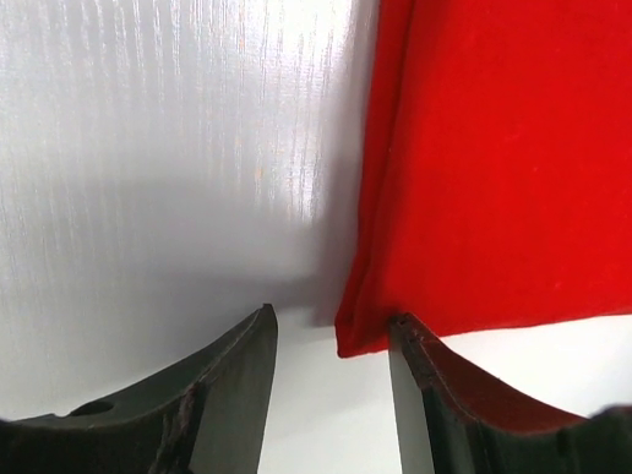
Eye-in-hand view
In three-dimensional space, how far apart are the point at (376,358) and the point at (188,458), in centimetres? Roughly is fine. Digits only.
11
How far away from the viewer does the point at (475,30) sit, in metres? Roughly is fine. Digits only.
0.13
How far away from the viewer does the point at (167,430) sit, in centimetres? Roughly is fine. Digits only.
7
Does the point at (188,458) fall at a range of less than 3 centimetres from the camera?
no
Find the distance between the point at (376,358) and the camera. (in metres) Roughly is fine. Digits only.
0.18
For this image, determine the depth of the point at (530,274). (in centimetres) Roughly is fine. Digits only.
18
